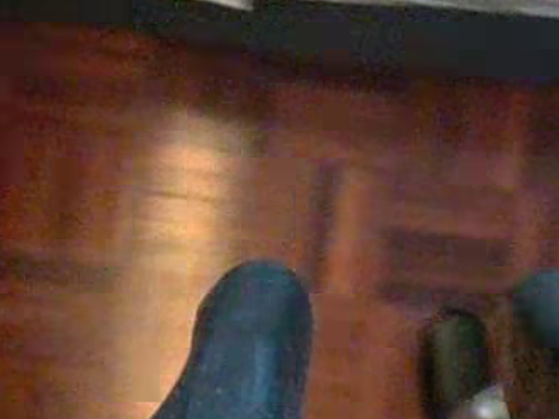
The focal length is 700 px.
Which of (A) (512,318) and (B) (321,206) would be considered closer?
(A) (512,318)

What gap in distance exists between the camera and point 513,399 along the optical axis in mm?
94

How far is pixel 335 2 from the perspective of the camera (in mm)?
517

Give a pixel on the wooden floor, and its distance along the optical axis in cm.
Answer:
(112,233), 69.4 cm

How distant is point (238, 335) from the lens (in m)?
0.079

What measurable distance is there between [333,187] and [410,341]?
0.171 metres

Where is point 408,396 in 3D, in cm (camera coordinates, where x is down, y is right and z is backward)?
(18.5, 12.6, -66.0)

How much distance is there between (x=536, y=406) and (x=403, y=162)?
0.607 m

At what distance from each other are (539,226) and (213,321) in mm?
640

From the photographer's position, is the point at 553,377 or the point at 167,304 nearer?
the point at 553,377

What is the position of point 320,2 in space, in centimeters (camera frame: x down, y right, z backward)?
(-15.3, 3.0, -52.2)

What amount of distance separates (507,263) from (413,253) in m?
0.094

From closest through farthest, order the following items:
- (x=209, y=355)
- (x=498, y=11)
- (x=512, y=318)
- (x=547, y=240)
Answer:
(x=209, y=355), (x=512, y=318), (x=498, y=11), (x=547, y=240)

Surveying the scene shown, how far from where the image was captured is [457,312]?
0.648 metres

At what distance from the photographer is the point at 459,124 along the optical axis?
0.678m

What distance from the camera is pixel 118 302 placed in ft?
2.259

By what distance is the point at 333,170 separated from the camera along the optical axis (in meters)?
0.684

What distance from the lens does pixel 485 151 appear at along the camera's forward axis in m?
0.674
